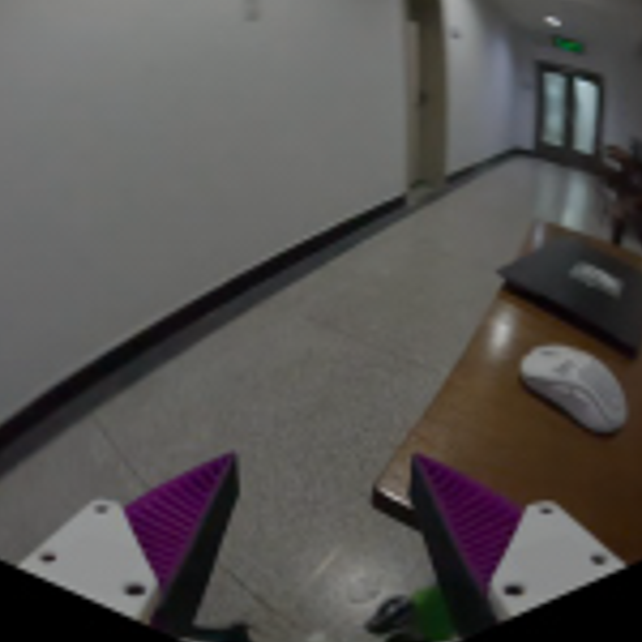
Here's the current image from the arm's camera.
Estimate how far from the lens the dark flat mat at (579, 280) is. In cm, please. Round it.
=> Roughly 45 cm.
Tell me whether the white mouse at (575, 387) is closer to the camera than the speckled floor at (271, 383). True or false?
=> True.
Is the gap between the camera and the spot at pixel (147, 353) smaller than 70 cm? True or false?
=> False.
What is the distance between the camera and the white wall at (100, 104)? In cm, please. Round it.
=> Approximately 101 cm.
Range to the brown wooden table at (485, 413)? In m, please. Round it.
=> Estimated at 0.29 m.
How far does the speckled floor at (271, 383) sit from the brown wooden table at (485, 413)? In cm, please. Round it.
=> Just about 119 cm.
